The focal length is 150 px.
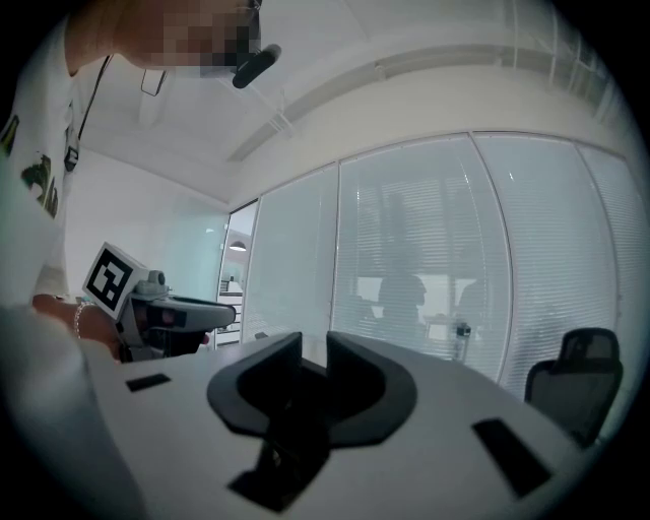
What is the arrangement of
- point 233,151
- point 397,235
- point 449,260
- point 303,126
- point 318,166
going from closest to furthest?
point 449,260 → point 397,235 → point 318,166 → point 303,126 → point 233,151

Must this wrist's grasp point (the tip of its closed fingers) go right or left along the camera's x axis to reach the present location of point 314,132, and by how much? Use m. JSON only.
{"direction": "left", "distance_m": 0.098}

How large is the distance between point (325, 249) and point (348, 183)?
1.863 ft

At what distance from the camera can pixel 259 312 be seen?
4.736 ft

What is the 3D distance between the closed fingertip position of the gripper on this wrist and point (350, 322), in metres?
0.924

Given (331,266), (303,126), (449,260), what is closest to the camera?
(449,260)

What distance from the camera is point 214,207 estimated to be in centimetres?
217.7

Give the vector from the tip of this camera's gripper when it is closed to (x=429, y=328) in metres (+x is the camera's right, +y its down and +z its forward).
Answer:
(0.578, 0.324, 0.583)

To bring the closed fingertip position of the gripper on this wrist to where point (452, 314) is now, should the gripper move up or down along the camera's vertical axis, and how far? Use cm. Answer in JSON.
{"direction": "down", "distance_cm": 23.9}

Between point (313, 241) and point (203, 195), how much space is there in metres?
2.207

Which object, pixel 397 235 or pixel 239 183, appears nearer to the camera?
pixel 397 235

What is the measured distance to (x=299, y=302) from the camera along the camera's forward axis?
1.194 m

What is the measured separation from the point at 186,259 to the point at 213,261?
42.7 cm

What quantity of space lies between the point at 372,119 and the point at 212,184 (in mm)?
2601

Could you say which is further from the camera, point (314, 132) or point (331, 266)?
point (314, 132)

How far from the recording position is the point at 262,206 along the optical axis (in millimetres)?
1780

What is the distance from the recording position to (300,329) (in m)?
1.137

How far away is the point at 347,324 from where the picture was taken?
0.945 metres

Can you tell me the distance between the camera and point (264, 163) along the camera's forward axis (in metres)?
1.981

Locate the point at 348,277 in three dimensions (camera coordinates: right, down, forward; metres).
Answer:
(0.171, 0.127, 1.008)

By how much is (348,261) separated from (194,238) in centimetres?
232.6

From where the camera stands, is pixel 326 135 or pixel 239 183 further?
pixel 239 183

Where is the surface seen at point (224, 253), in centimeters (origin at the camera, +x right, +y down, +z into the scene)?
(-161.6, -8.9, 227.5)

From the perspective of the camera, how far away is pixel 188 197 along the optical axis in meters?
1.836

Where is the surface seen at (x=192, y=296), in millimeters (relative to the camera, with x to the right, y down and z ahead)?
(-1929, 550, 1828)

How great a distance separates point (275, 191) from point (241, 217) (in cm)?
94.9

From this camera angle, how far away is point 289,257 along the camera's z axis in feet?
4.395
